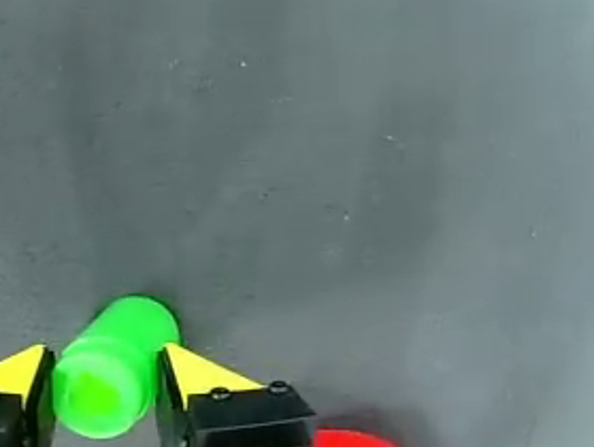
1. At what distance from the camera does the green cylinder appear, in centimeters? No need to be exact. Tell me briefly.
Depth: 9 centimetres.
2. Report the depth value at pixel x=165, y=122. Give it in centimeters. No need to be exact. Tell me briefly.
Maybe 14 centimetres.
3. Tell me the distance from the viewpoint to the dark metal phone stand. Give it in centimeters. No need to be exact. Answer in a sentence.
I don't see any dark metal phone stand in this image.
